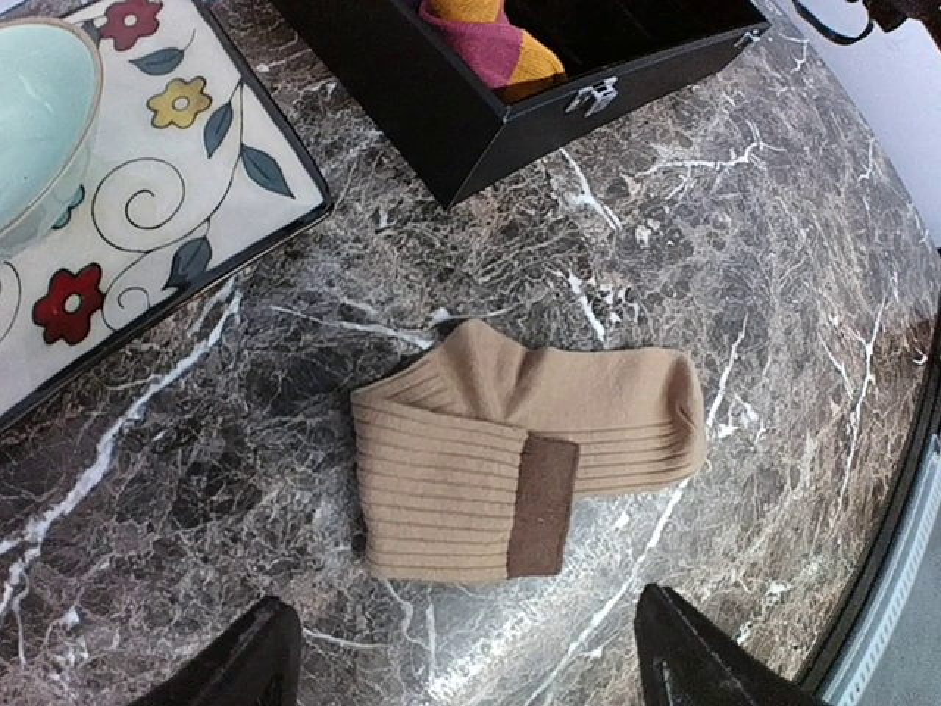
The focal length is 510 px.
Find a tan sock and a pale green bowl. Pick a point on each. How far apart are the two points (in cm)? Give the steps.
Tan sock: pixel (478, 440), depth ≈ 21.6 cm
Pale green bowl: pixel (53, 161), depth ≈ 13.6 cm
Gap across the image ≈ 19.2 cm
Depth gap = 21.6 - 13.6 = 8.0 cm
Distance = √(gap across the image² + depth gap²) = √(19.2² + 8.0²) = 20.8 cm
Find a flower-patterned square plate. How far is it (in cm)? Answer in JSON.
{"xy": [200, 180], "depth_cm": 20.3}
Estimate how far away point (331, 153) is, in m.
0.237
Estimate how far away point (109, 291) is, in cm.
17.7
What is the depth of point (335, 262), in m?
0.226
